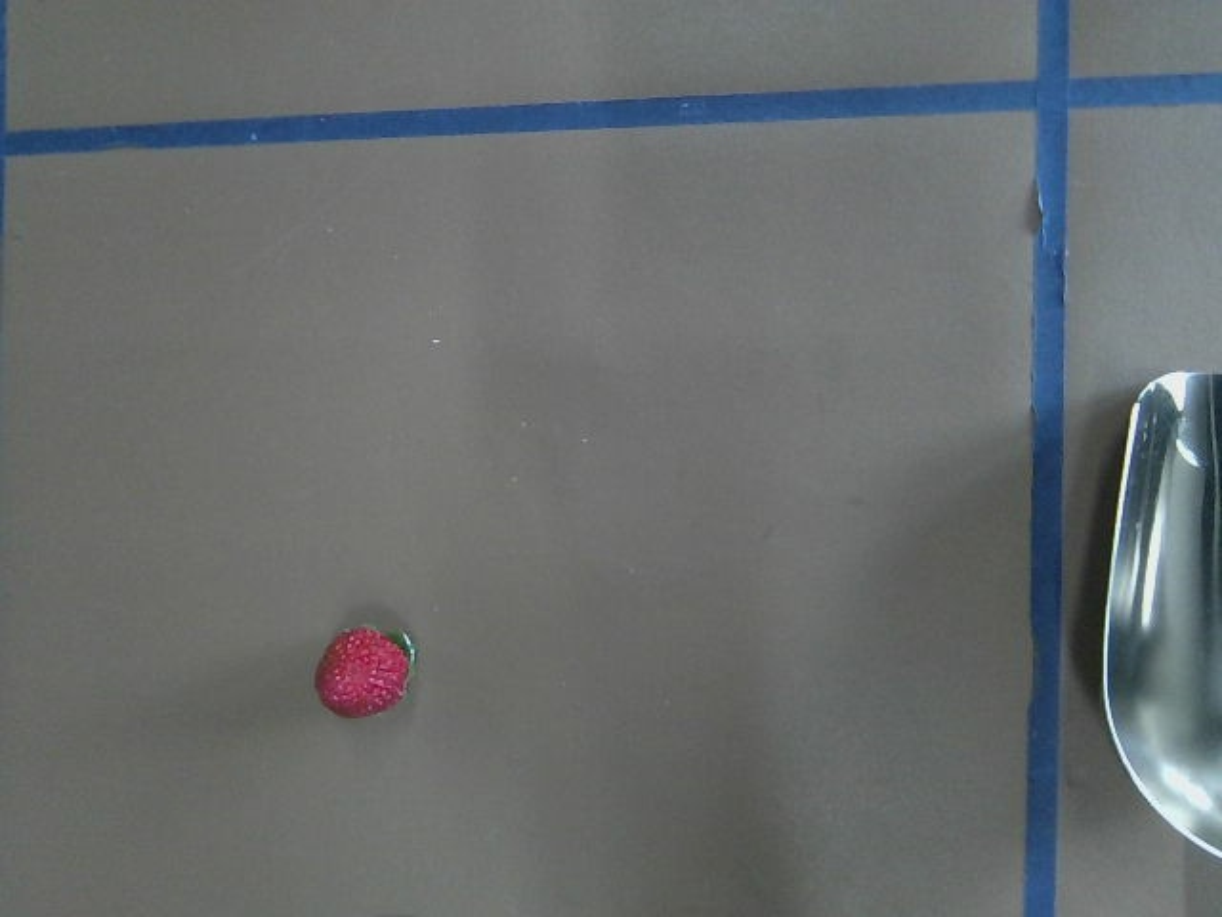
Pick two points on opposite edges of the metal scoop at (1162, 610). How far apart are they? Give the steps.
True size ≈ 13.5 cm
Endpoints: (1162, 377), (1162, 814)
Apparent size = 814 - 377 = 437 px
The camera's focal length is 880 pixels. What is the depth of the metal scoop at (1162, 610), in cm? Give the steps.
Depth = focal length * true size / apparent size = 880 * 13.5 / 437 = 27.2 cm
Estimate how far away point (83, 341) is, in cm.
34.6
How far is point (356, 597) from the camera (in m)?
0.33
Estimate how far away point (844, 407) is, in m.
0.31
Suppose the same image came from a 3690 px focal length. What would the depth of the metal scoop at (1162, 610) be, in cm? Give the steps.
Depth = focal length * true size / apparent size = 3690 * 13.5 / 437 = 114.0 cm
